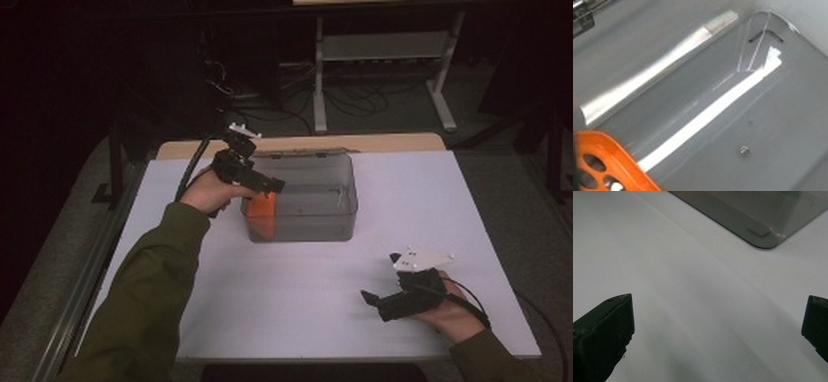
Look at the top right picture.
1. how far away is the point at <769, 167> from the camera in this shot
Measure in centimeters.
roughly 24.4 centimeters
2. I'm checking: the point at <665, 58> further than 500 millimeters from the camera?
no
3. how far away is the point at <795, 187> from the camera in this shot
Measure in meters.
roughly 0.239 meters
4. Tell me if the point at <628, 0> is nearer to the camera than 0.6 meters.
yes
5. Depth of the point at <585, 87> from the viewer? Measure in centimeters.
roughly 26.4 centimeters
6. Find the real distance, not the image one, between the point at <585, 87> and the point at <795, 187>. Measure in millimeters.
roughly 163 millimeters
